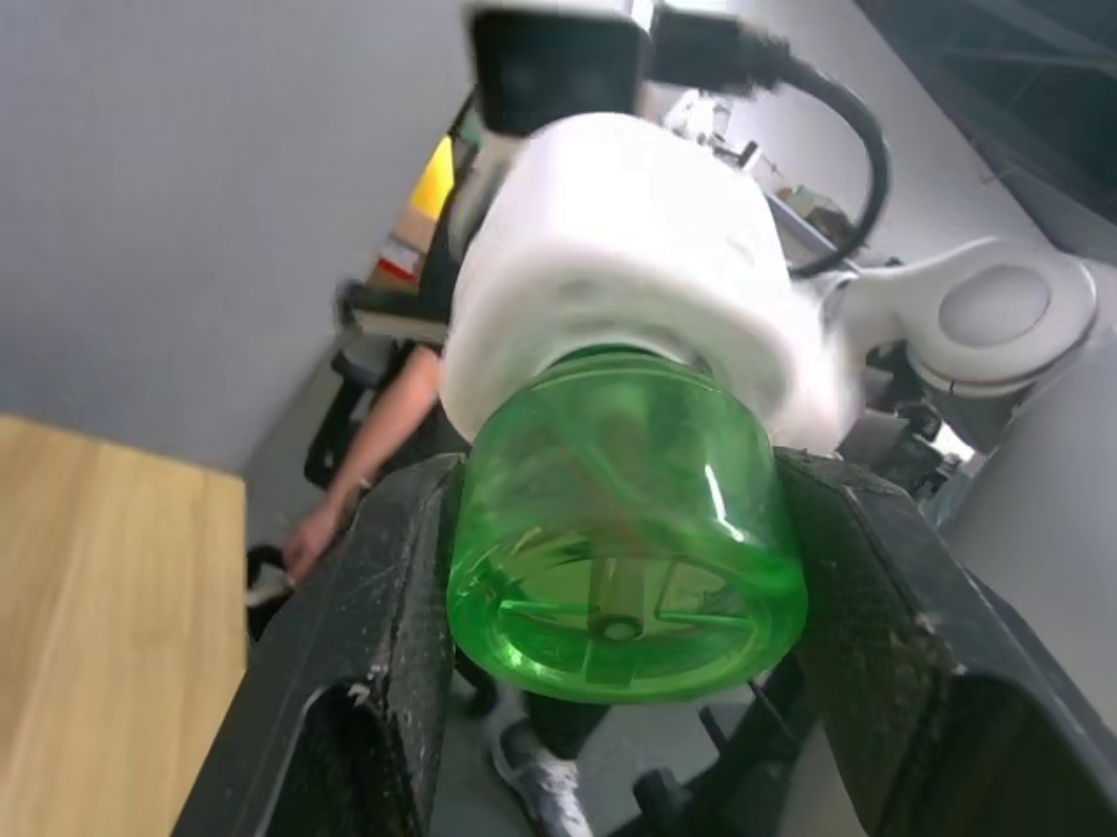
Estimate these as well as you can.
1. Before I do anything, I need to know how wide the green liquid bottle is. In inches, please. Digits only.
1.6
